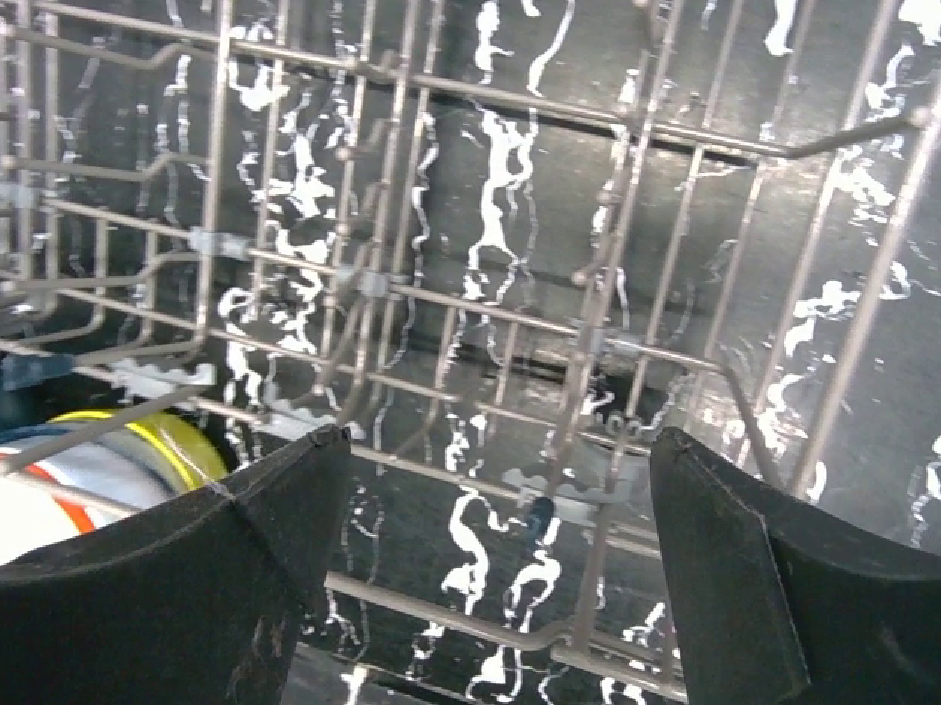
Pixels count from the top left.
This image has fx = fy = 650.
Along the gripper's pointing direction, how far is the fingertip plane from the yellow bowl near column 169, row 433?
Roughly 10.9 centimetres.
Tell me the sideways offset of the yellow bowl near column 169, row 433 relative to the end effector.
Left 17.9 centimetres.
